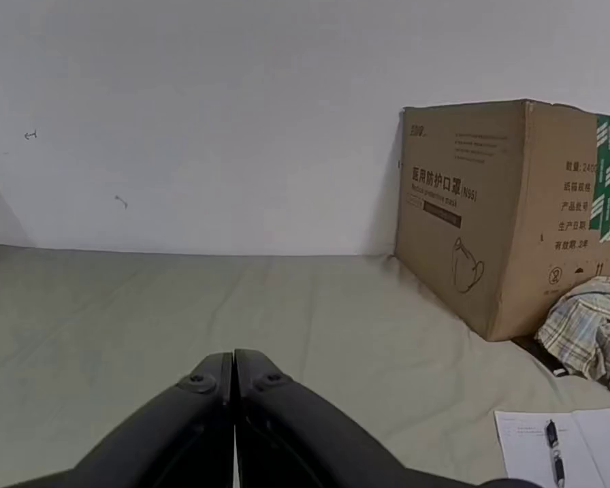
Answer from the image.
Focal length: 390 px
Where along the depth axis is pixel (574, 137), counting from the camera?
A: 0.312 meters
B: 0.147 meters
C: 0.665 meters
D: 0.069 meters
C: 0.665 meters
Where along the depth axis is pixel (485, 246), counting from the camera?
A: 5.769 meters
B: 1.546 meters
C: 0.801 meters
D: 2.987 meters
C: 0.801 meters
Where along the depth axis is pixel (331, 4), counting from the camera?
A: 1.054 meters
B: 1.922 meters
A: 1.054 meters
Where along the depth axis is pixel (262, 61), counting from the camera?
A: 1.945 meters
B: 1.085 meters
B: 1.085 meters
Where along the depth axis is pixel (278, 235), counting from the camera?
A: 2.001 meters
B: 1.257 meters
B: 1.257 meters
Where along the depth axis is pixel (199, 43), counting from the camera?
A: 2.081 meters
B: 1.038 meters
B: 1.038 meters
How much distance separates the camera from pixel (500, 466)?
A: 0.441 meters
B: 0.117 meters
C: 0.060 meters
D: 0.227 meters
A: 0.441 meters
